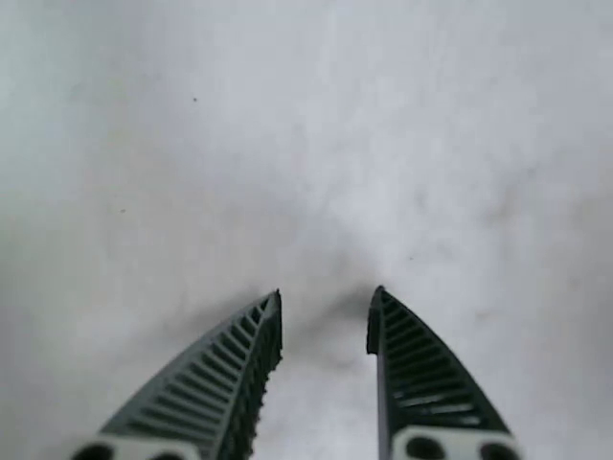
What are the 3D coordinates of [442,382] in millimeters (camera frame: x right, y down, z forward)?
(27, 30, 87)

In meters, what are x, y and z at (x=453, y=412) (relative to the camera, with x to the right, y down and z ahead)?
(0.027, 0.033, 0.080)

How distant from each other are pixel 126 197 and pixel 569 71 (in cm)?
13.3

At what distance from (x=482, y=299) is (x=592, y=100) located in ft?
0.21

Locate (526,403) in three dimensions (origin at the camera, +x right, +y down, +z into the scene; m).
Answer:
(0.063, 0.050, 0.125)

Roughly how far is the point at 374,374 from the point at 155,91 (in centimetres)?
10.7

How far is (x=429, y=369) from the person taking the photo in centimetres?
9.1

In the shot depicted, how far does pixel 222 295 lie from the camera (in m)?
0.13

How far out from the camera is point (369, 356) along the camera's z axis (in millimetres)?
128

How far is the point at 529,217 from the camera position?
4.86 inches

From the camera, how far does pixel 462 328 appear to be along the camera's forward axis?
4.95 inches

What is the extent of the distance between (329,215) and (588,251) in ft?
0.24

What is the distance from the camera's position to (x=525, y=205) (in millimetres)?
123

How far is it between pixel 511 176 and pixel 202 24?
10.0 cm

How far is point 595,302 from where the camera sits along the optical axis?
0.403 ft

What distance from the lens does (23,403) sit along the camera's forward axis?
138 millimetres

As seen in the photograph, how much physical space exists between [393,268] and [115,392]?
94 mm

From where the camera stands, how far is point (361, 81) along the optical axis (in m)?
0.13
